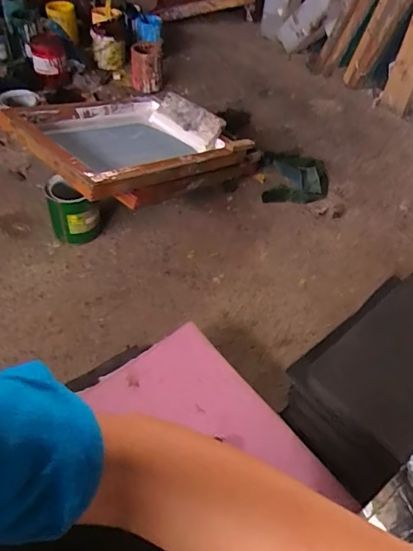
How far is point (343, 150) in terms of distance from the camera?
1.386m

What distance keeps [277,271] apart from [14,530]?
2.740ft

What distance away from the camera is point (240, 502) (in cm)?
25.5

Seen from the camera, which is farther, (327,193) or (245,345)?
(327,193)

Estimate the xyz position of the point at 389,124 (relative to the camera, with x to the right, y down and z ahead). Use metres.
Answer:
(0.619, -0.509, 1.525)

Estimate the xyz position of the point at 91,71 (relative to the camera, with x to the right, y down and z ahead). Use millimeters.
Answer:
(-415, -739, 1654)

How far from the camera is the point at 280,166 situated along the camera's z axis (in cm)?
128.8

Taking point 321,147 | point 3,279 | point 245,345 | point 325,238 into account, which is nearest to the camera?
point 245,345

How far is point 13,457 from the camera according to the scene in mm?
221

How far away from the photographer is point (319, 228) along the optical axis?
1.140 metres

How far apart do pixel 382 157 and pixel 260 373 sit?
0.846 meters

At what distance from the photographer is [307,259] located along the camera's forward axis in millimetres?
1044

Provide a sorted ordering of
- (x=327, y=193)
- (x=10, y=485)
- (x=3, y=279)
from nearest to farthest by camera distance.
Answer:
1. (x=10, y=485)
2. (x=3, y=279)
3. (x=327, y=193)

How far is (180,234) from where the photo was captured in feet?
3.593

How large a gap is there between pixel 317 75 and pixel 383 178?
68.6 cm

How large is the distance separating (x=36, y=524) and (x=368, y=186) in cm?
121.3

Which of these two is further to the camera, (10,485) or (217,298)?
(217,298)

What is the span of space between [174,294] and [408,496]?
0.697 metres

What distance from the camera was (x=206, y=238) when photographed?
3.564ft

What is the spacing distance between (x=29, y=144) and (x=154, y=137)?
12.18 inches

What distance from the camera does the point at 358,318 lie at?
72.7 centimetres

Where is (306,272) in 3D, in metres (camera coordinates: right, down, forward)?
(0.222, -0.006, 1.018)

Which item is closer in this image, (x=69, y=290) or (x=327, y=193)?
(x=69, y=290)
